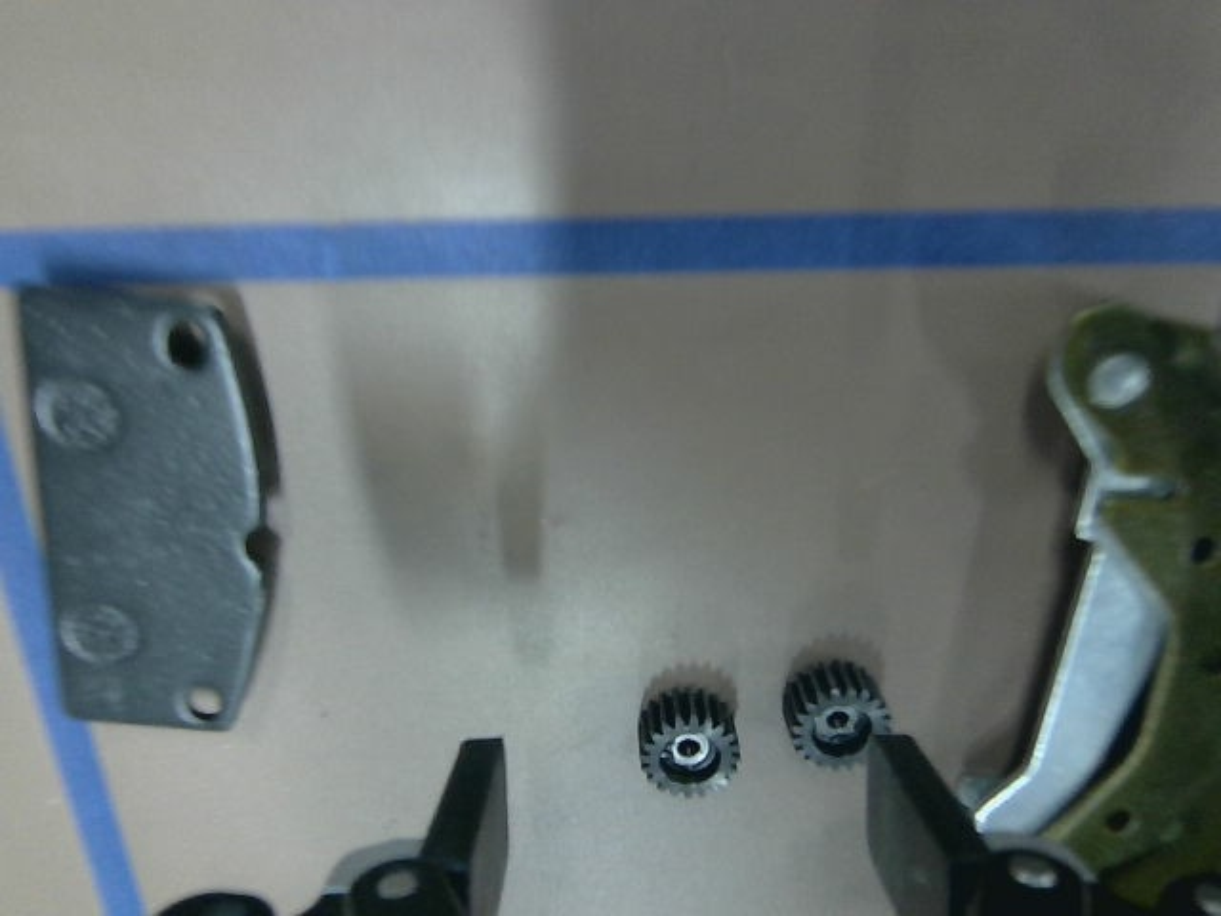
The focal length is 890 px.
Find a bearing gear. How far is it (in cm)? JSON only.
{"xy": [689, 739], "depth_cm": 19.8}
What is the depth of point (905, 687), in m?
0.199
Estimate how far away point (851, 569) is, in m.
0.186
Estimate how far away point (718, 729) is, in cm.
19.5
